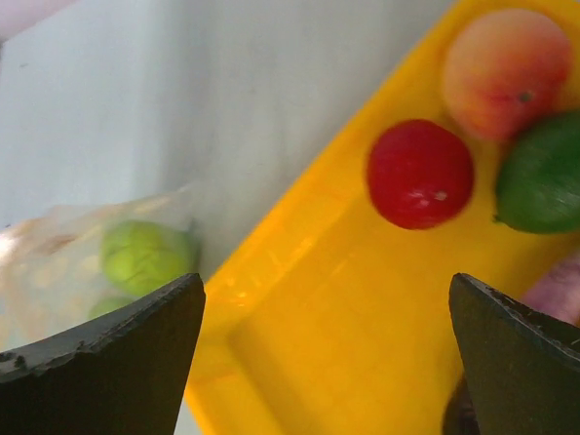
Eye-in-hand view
6.1 cm forward along the gripper axis — would that still leave it short of the smooth green toy fruit at 569,171?
Yep
How far are you from the red tomato? Measure from the fingertips. Give it in cm.
The gap is 13.2 cm.
Is the smooth green toy fruit at 569,171 on the left or right of the gripper as seen in the photo?
Right, I think.
